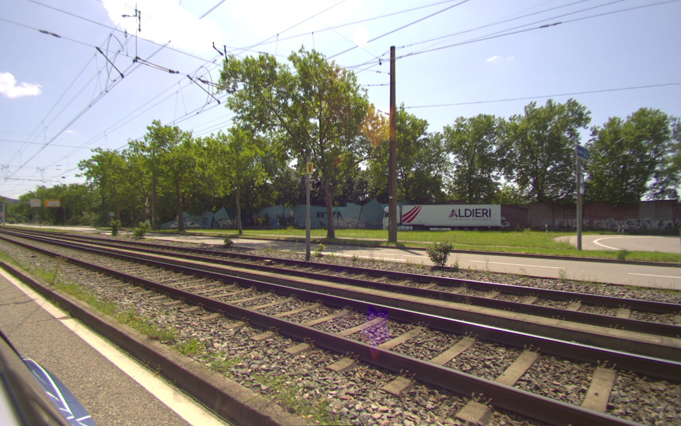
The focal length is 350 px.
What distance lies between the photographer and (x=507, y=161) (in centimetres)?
5143

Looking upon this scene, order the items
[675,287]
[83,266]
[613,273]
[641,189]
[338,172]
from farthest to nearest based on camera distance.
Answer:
[641,189] > [338,172] > [83,266] > [613,273] > [675,287]

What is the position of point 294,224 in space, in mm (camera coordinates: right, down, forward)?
(-7302, 2265, 63299)

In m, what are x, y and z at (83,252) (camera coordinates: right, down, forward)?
(-12.03, 1.88, 16.91)

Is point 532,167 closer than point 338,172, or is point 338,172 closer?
point 338,172

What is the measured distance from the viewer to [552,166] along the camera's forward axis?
163 ft

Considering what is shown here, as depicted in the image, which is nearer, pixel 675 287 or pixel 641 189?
pixel 675 287

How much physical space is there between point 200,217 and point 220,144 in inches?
1729

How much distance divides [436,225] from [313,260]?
138ft

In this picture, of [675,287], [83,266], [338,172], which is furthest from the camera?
[338,172]

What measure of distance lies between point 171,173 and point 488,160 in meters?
44.0

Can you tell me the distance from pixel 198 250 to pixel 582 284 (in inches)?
598

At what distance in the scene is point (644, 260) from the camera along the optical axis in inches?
487

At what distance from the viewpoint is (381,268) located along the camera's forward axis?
33.6 feet

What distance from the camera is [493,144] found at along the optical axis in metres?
52.3

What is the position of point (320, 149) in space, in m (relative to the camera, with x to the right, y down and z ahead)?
(-1.08, -4.28, 24.91)

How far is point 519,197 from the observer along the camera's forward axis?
55021mm

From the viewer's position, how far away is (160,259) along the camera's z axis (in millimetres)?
12425

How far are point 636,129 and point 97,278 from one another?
196 ft

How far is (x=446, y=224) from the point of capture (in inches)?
2004

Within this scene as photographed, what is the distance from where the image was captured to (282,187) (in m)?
73.6

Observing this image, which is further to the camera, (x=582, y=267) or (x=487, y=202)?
(x=487, y=202)

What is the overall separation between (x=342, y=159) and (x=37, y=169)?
115ft
